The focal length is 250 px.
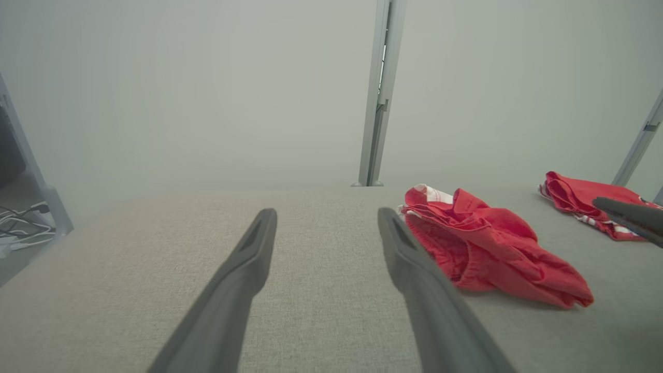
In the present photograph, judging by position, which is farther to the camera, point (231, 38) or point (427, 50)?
point (427, 50)

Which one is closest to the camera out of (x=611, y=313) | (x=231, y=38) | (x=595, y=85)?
(x=611, y=313)

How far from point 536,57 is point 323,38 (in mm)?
618

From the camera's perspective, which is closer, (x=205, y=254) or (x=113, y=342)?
(x=113, y=342)

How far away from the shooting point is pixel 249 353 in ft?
0.633

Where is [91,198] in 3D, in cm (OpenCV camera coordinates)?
(-73.5, 0.0, 74.3)

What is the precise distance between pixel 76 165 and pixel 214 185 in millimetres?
381

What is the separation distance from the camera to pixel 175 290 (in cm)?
24.0

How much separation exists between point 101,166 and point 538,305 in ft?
3.282

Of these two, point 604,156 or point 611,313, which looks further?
point 604,156

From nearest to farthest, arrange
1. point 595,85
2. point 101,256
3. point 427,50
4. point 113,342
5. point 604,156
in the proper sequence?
point 113,342 < point 101,256 < point 427,50 < point 595,85 < point 604,156

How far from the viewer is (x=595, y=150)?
868 mm

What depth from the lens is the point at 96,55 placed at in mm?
576

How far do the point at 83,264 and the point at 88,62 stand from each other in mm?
595

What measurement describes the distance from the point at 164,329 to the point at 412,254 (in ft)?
0.750

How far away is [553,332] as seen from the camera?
22.2 cm

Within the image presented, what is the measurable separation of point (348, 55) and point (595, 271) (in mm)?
654

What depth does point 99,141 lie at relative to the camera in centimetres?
66.9

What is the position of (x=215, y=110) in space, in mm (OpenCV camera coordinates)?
(-316, -238, 676)

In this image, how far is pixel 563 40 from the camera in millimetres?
689

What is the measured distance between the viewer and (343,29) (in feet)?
2.073

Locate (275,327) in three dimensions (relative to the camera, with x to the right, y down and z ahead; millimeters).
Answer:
(-48, 109, 213)

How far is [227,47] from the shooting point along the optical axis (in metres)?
0.613
